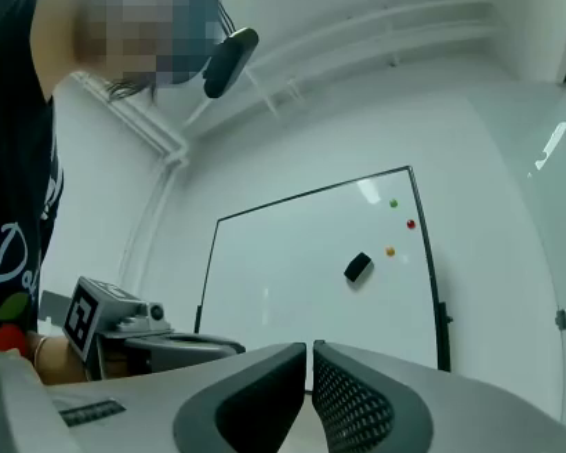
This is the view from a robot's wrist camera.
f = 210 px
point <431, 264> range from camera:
57 cm.
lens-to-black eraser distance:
68 cm.
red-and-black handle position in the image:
No red-and-black handle in this image.
